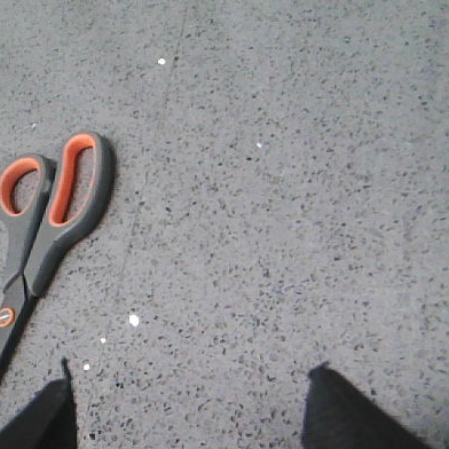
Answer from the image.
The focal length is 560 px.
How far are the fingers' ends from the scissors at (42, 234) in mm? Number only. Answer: 212
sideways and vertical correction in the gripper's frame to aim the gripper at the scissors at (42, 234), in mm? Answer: 80 left and 22 down
